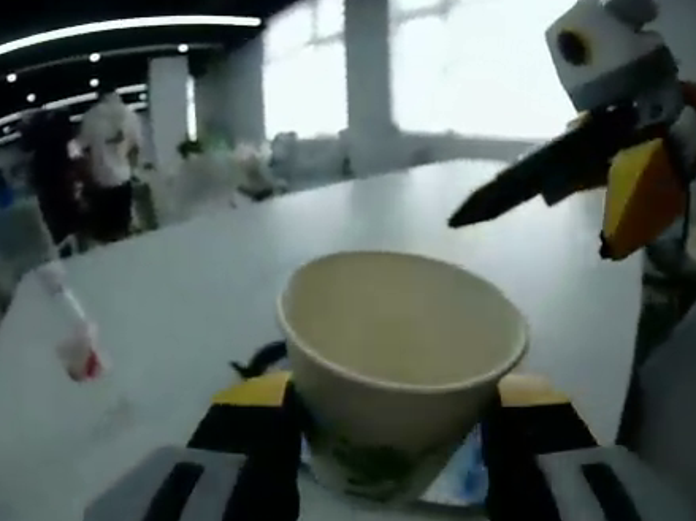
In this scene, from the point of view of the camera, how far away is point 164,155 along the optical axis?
4.586 m

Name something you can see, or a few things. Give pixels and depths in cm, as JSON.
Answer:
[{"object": "paper cup", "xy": [403, 352], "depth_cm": 11.6}]

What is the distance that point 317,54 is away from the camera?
3.242m

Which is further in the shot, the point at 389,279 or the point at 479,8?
the point at 479,8

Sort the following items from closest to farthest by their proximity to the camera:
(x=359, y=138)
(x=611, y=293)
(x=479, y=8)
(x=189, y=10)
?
(x=611, y=293) < (x=359, y=138) < (x=479, y=8) < (x=189, y=10)

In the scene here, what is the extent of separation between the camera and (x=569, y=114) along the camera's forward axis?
5.634 ft

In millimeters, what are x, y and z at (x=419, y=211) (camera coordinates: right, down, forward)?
(201, -139, 929)

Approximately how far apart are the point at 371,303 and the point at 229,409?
60 mm

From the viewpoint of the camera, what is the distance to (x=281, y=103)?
154.67 inches

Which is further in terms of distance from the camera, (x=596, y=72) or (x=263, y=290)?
(x=263, y=290)

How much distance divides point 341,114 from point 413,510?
11.478ft

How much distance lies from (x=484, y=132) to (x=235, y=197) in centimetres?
190.0

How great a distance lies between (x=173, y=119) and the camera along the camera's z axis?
4557 mm

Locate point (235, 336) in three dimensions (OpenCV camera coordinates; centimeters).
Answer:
(-15.3, 10.3, 42.8)

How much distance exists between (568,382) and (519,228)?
52.9 cm

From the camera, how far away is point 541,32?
1.620 metres

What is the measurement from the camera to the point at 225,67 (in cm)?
467.4

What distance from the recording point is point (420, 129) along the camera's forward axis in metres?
2.620
